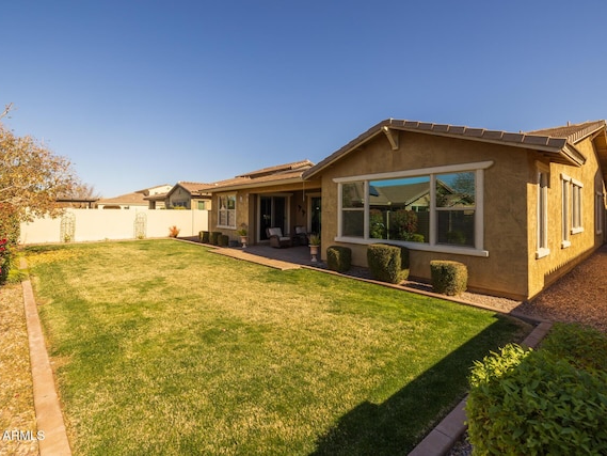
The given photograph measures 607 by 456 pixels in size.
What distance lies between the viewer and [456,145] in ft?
23.6

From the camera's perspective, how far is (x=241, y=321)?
536 centimetres

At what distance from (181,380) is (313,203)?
1337cm

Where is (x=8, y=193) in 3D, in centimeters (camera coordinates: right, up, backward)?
(-1105, 128, -1115)

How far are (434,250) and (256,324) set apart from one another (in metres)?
5.11

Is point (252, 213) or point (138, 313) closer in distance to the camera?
point (138, 313)

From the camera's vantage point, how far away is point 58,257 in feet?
41.8

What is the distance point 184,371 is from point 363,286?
16.9 ft

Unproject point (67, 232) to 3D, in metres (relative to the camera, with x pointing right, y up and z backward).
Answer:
(-15.29, -0.27, -19.24)

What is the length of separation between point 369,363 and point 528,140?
5362 millimetres

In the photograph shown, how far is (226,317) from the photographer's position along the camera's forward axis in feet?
18.3

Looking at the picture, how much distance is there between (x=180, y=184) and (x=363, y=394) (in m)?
29.0

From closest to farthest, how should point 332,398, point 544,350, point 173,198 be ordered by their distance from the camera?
point 544,350, point 332,398, point 173,198

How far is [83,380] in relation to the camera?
353 cm

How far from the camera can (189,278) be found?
28.8 feet

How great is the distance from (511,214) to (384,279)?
3.39 meters

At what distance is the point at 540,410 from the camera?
1.45 metres

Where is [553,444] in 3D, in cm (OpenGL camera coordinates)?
(117, -101, -133)

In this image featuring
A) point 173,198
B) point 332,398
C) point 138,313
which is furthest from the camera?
point 173,198

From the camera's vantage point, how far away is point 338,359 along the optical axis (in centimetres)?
396

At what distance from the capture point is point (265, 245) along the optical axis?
1642 centimetres

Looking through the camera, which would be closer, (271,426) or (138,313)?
(271,426)

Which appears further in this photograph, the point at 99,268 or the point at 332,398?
the point at 99,268
